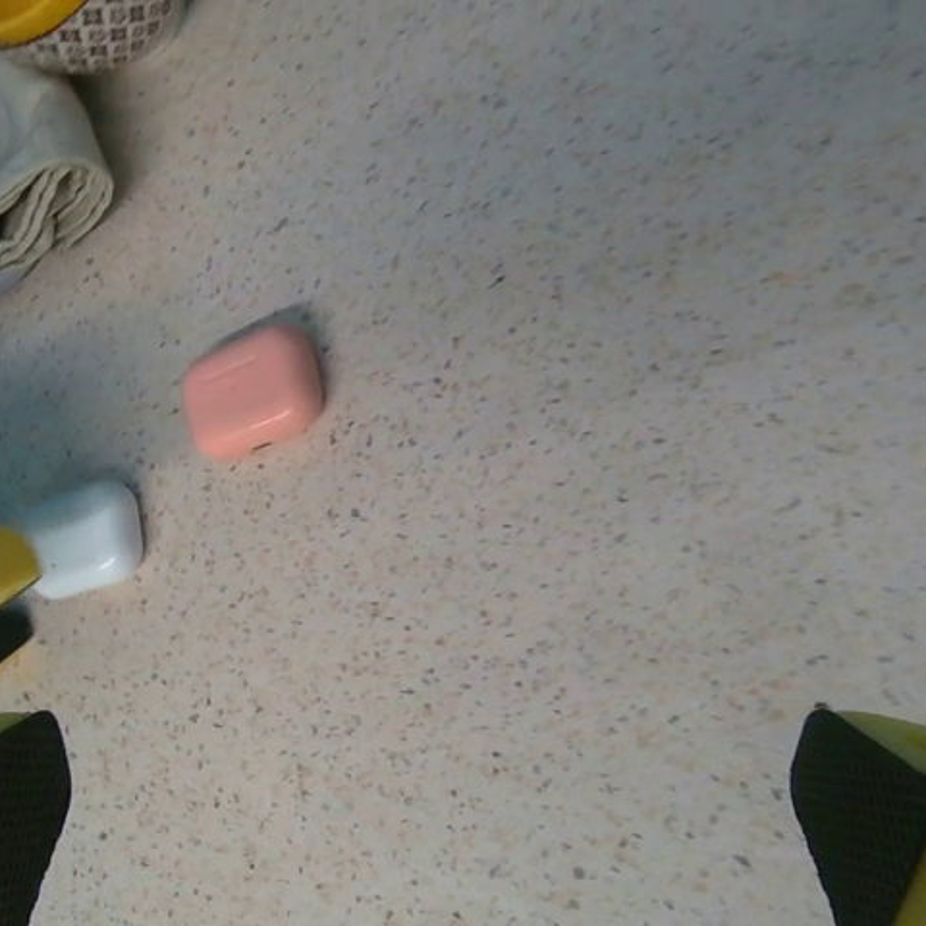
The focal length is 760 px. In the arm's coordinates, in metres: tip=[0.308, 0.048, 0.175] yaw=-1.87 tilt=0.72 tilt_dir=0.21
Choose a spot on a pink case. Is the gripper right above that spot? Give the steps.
Pink case: at (251, 394)
Where the gripper would land: (627, 649)
Offset right in the picture: about -0.132 m
Offset up in the picture: about 0.093 m
Picture right, in the arm's axes = (cos(yaw), sin(yaw)) = (cos(-1.87), sin(-1.87)) = (-0.295, -0.956)
Picture up, in the arm's axes = (-sin(yaw), cos(yaw)) = (0.956, -0.295)
Move = offset right * picture right + offset up * picture up = -0.132 * (-0.295, -0.956) + 0.093 * (0.956, -0.295) = (0.128, 0.099) m
Goal = tip + move = (0.308, 0.048) + (0.128, 0.099) = (0.436, 0.147) m
Distance to move = sqrt(0.128^2 + 0.099^2) = 0.162 m
Lined up (within 0.02 m)? 0.162 >= 0.02, so no
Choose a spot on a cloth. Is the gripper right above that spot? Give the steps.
Cloth: at (47, 188)
Where the gripper would land: (627, 649)
Offset right in the picture: about -0.226 m
Offset up in the picture: about 0.190 m
Picture right, in the arm's axes = (cos(yaw), sin(yaw)) = (cos(-1.87), sin(-1.87)) = (-0.295, -0.956)
Picture up, in the arm's axes = (-sin(yaw), cos(yaw)) = (0.956, -0.295)
Move = offset right * picture right + offset up * picture up = -0.226 * (-0.295, -0.956) + 0.190 * (0.956, -0.295) = (0.248, 0.160) m
Goal = tip + move = (0.308, 0.048) + (0.248, 0.160) = (0.556, 0.208) m
Distance to move = sqrt(0.248^2 + 0.160^2) = 0.295 m
Lined up (within 0.02 m)? 0.295 >= 0.02, so no
